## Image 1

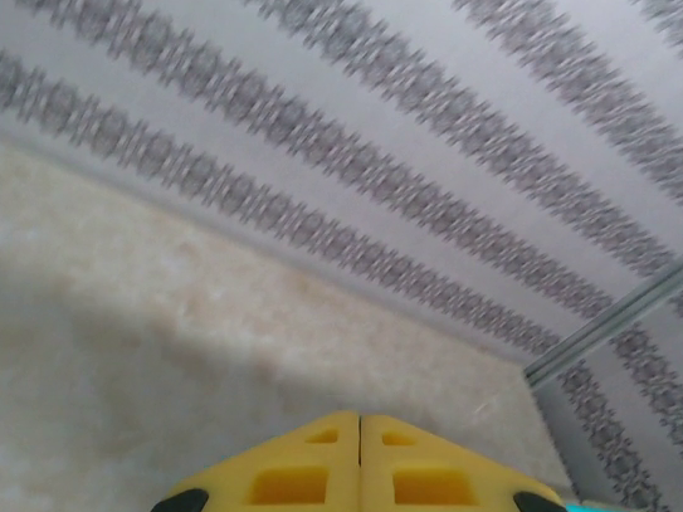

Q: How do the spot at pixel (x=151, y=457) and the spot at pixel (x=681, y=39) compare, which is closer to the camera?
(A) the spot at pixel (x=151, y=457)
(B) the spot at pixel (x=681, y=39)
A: (A) the spot at pixel (x=151, y=457)
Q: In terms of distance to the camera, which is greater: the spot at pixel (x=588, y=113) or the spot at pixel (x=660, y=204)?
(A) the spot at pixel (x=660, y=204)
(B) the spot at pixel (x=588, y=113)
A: (A) the spot at pixel (x=660, y=204)
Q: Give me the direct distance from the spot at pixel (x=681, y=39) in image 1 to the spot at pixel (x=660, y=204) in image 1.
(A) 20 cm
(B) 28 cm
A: (B) 28 cm
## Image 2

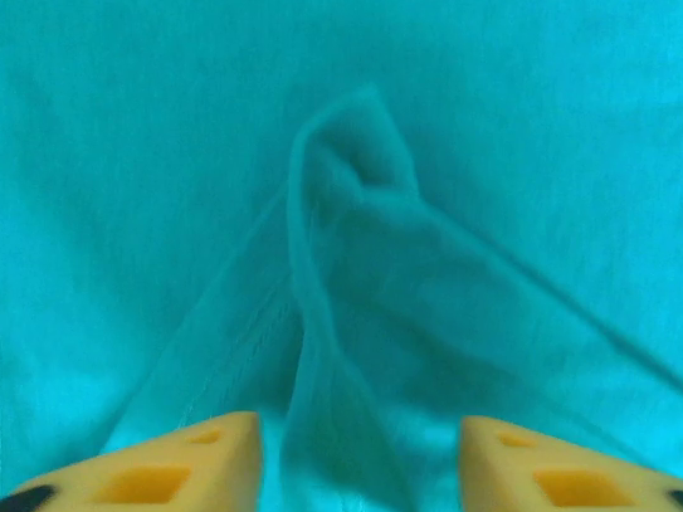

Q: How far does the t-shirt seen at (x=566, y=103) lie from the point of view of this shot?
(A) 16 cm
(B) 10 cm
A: (B) 10 cm
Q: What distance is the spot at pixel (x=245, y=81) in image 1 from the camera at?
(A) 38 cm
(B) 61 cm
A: (B) 61 cm
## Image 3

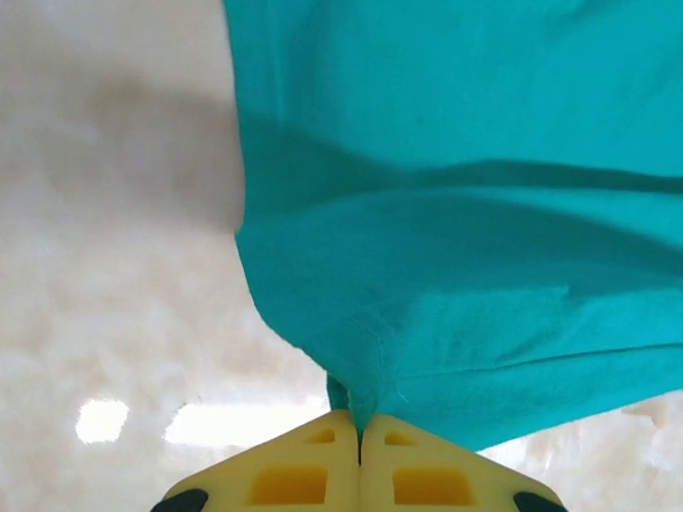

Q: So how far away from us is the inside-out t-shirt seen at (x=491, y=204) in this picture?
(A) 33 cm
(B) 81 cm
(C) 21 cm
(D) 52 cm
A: (C) 21 cm
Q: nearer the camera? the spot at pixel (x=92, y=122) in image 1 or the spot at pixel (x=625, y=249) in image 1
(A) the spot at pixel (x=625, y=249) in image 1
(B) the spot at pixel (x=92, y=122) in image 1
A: (B) the spot at pixel (x=92, y=122) in image 1
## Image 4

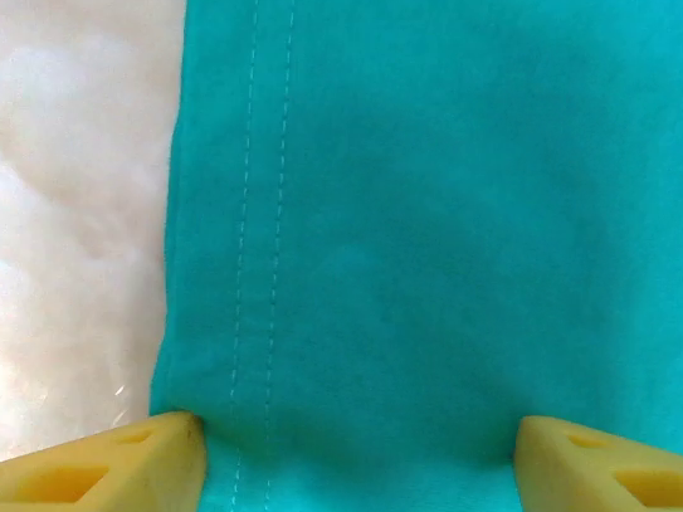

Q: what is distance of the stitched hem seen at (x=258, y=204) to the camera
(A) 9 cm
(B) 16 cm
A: (A) 9 cm
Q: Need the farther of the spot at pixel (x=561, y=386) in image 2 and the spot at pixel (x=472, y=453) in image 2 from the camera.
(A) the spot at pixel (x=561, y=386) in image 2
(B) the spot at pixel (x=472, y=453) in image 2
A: (A) the spot at pixel (x=561, y=386) in image 2
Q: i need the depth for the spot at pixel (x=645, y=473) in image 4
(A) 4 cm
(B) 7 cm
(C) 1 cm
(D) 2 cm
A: (B) 7 cm
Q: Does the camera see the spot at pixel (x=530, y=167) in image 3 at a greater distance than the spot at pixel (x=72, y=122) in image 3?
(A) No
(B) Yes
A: (B) Yes
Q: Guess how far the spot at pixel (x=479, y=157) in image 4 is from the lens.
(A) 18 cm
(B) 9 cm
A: (B) 9 cm
